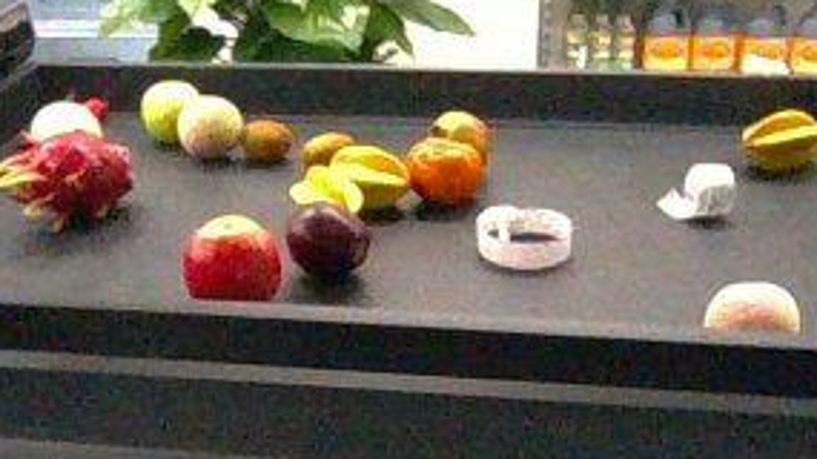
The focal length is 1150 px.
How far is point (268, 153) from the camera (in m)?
1.427
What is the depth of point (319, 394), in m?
0.855
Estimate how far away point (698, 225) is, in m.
1.250
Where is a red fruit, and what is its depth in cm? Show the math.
Location: (70, 176)
Edges: (7, 194), (130, 167)
Apparent size = sqrt((130 - 7)^2 + (194 - 167)^2) = 126 px
Physical size ≈ 13.9 cm
Depth = focal length * physical size / apparent size = 1150 * 13.9 / 126 = 126.9 cm
